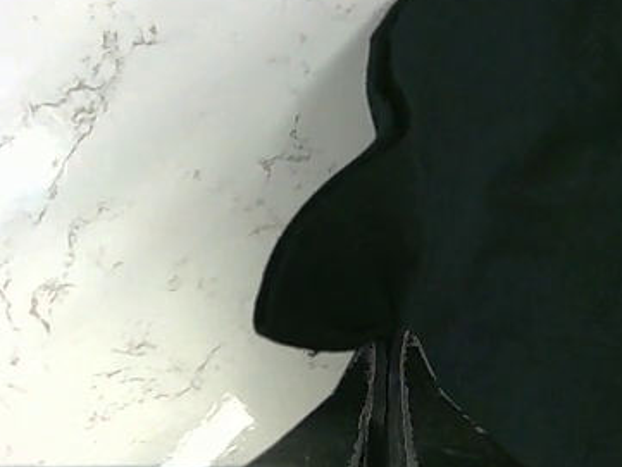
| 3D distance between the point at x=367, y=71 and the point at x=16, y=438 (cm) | 22 |
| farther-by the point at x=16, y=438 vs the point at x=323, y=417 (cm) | 18 |
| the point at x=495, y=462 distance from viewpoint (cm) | 8 |
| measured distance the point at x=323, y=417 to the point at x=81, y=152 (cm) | 21 |
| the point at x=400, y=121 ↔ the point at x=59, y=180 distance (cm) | 15 |
